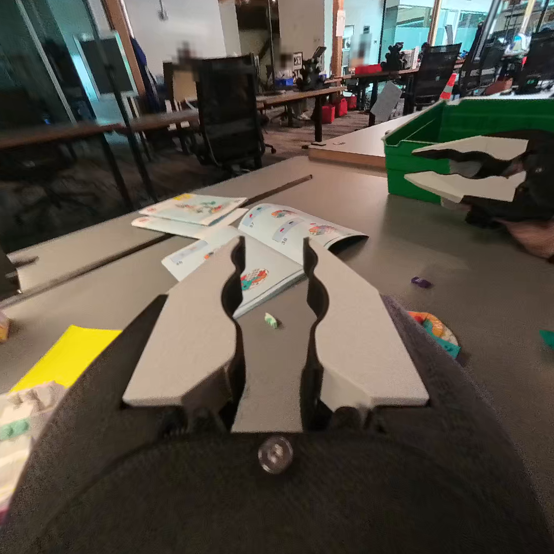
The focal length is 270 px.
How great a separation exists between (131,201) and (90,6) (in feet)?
14.10

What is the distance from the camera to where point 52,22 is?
13.733 ft

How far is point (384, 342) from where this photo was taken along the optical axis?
78mm

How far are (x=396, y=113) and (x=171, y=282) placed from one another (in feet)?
16.25

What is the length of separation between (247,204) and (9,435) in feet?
1.48

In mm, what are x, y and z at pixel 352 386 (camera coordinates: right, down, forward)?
(18, 26, 67)

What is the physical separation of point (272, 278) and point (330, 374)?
0.831 ft

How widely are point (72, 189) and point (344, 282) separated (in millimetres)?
3846

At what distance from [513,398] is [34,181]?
3.03m

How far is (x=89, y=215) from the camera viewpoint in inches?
94.87

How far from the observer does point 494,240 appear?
0.35 m

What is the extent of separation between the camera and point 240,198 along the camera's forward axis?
54.8 centimetres

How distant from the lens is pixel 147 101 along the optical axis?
4175 mm

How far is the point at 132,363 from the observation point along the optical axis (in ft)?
0.23

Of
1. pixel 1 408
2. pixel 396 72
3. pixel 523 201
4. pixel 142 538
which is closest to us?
pixel 142 538

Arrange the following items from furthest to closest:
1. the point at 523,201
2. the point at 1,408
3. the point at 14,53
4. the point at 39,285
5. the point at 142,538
the point at 14,53 → the point at 39,285 → the point at 523,201 → the point at 1,408 → the point at 142,538

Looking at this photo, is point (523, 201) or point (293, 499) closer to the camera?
point (293, 499)

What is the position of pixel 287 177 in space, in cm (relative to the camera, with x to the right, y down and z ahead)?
(2.5, -23.9, 64.1)

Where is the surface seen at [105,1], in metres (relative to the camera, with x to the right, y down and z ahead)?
(-2.256, -3.629, 3.466)

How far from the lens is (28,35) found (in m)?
4.05

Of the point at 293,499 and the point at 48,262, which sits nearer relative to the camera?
the point at 293,499

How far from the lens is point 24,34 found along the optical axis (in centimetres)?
402.9
